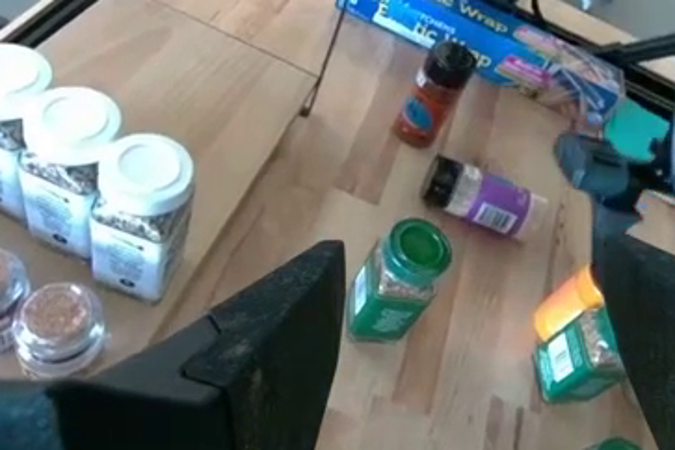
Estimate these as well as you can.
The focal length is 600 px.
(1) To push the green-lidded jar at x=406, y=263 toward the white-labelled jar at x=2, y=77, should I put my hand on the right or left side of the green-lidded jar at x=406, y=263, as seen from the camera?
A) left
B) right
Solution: B) right
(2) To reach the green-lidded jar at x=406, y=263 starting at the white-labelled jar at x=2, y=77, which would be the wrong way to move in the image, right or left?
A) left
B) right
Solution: A) left
